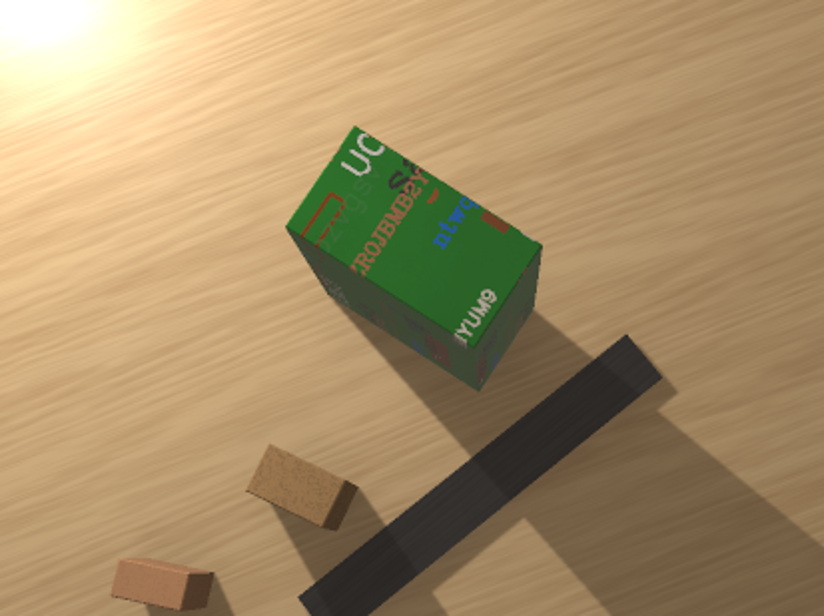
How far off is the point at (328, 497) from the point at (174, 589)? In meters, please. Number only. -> 0.091
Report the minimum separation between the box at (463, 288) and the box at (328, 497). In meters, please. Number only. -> 0.081
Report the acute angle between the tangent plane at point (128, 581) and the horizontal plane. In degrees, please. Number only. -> 0
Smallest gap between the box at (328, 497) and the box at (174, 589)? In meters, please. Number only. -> 0.050
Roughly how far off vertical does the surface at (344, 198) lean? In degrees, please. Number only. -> 90
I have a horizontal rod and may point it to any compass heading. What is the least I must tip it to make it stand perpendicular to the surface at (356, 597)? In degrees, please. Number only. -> 90
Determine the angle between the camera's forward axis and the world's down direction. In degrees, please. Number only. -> 11
